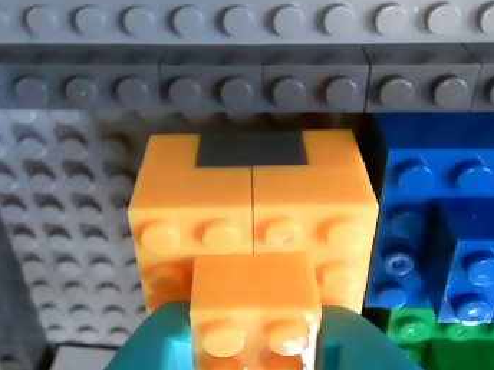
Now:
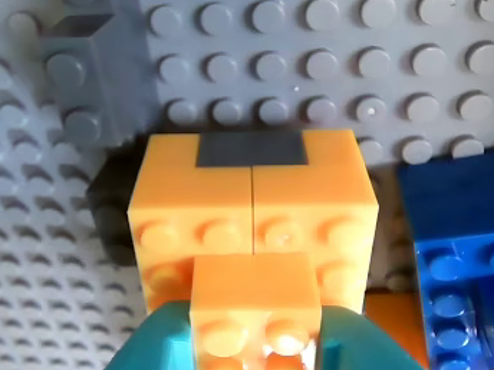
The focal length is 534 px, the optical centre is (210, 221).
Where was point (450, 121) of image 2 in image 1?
hidden
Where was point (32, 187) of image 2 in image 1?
out of view
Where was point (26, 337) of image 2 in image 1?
out of view
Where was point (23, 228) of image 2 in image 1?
out of view
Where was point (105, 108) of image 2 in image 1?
out of view
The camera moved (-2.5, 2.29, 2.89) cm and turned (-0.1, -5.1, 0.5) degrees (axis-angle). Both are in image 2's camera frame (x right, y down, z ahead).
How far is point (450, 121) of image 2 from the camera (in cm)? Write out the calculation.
Match in image 1: hidden, so can't triangulate
Depth by eye ≈ 8.7 cm
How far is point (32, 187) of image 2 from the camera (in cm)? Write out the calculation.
Match in image 1: out of view, so can't triangulate
Depth by eye ≈ 10.6 cm
